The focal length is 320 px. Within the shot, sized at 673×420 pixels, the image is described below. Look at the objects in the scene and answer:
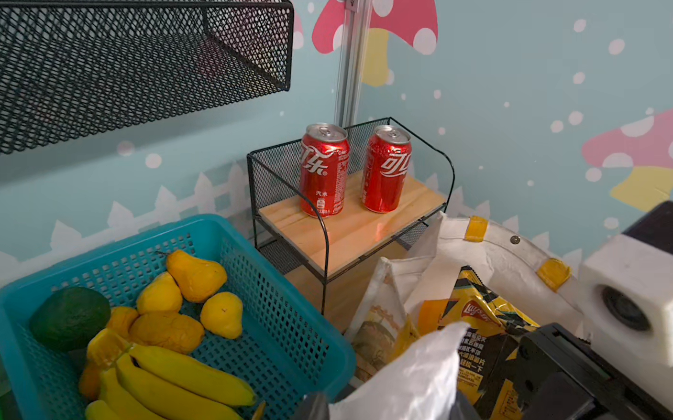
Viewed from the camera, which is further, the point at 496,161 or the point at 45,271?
the point at 496,161

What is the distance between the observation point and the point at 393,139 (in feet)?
1.474

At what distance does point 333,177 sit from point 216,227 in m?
0.229

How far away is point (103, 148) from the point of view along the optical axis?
0.449 meters

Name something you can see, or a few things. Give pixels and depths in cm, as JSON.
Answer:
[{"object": "cream cloth tote", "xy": [500, 245], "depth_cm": 45.8}]

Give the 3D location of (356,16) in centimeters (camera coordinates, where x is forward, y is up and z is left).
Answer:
(63.5, 34.5, -4.4)

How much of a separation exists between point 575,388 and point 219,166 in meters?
0.562

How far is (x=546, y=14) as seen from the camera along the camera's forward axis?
17.46 inches

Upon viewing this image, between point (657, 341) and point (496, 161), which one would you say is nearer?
point (657, 341)

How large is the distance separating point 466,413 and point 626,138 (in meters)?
0.548

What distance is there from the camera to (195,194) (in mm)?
571

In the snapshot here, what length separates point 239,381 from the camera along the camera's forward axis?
409 millimetres

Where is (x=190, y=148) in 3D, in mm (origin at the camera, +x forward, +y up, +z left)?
(532, 85, 215)

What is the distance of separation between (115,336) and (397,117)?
56.5 centimetres

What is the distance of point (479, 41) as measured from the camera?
1.704 ft

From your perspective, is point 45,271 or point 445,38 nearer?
point 45,271

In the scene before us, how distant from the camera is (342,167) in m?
0.435

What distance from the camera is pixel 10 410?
35.3 centimetres
